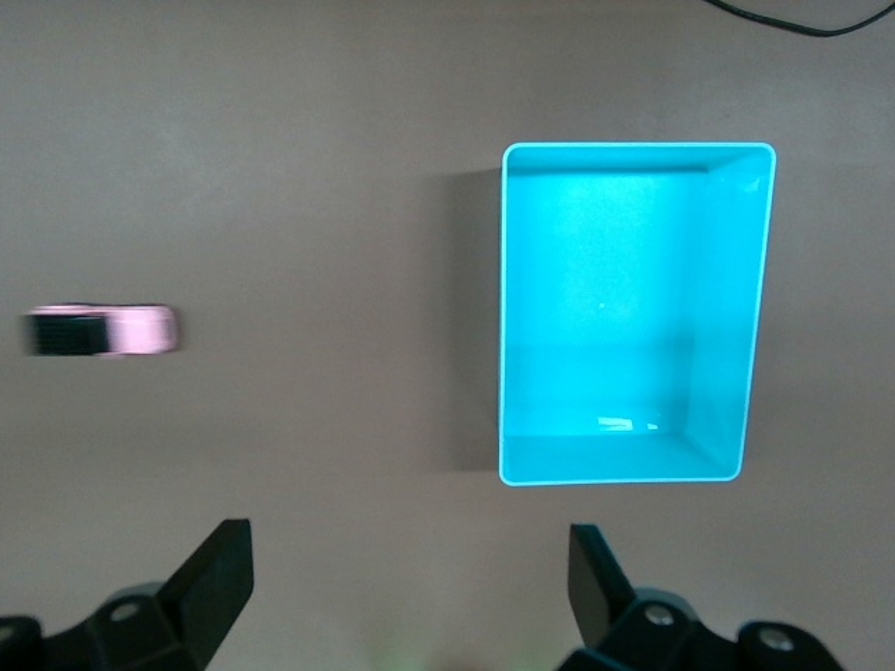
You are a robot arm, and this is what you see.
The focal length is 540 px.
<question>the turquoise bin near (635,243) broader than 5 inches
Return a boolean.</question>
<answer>true</answer>
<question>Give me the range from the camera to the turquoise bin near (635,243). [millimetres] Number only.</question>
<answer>579</answer>
